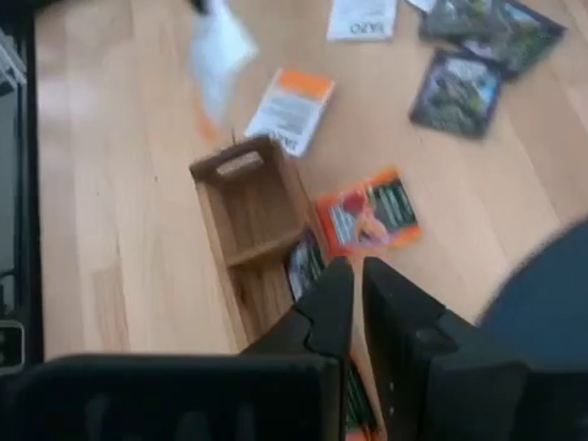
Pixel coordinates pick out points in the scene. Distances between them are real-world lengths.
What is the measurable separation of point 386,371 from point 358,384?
0.197 metres

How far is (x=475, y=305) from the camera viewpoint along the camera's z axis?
0.289 m

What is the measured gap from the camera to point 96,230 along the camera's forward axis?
408 millimetres

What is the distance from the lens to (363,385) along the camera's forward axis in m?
0.266

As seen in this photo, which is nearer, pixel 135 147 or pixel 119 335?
pixel 119 335

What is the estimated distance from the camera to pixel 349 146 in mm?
353

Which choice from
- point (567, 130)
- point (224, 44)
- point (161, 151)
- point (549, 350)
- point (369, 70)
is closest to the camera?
point (224, 44)

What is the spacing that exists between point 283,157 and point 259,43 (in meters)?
0.170

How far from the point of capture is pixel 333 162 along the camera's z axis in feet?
1.160

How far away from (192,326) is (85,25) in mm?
404

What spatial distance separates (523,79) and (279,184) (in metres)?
0.227

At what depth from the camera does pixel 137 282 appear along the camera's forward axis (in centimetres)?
37.9

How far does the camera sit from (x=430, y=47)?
35.6 cm

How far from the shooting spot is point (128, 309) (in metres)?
0.373

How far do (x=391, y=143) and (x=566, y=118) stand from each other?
14.0cm

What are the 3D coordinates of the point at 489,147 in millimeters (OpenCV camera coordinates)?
(161, -60, 317)

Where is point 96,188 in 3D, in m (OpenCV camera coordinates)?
(-0.206, -0.034, 0.424)

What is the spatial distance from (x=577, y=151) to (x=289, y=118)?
0.794 feet

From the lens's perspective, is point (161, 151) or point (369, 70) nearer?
point (369, 70)

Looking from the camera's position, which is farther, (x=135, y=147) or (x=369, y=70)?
(x=135, y=147)

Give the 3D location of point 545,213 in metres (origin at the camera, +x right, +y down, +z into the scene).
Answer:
(0.193, -0.005, 0.292)

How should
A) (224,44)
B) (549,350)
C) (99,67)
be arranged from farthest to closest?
1. (99,67)
2. (549,350)
3. (224,44)

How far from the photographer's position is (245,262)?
12.10 inches
